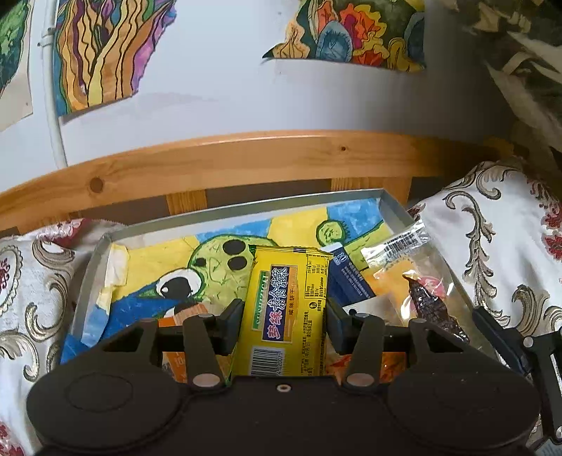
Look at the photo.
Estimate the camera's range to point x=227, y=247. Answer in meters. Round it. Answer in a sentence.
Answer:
Point x=227, y=247 lies at roughly 0.28 meters from the camera.
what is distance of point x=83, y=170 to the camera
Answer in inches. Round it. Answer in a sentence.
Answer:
Seen from the camera, point x=83, y=170 lies at a depth of 9 inches.
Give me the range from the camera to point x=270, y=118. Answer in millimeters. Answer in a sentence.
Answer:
Looking through the camera, point x=270, y=118 is about 302 millimeters away.
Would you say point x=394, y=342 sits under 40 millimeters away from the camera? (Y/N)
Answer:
N
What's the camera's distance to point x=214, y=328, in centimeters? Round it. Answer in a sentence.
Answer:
Point x=214, y=328 has a depth from the camera of 10 centimeters.
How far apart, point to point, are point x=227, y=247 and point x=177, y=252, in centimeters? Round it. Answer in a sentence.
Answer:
Between point x=227, y=247 and point x=177, y=252, the distance is 6 centimeters.
